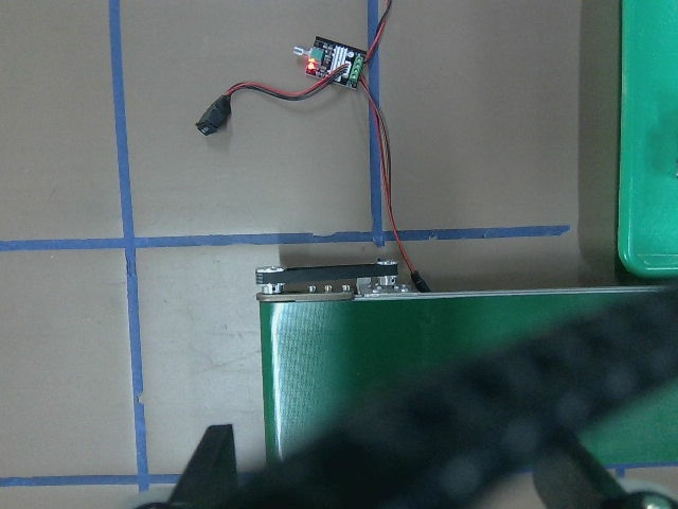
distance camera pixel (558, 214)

It's roughly 47.6 cm from the lens.

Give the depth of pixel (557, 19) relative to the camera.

Its depth is about 46.1 cm.

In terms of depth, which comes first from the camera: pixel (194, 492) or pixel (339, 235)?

Pixel (194, 492) is nearer the lens.

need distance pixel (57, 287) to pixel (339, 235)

Roughly 27.9 cm in a straight line.

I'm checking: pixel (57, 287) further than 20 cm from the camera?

yes

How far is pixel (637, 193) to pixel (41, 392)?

Best guess: 61.5 cm.

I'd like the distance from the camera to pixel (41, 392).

The depth is 48.7 cm.

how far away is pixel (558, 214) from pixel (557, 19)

It comes to 18.3 cm.

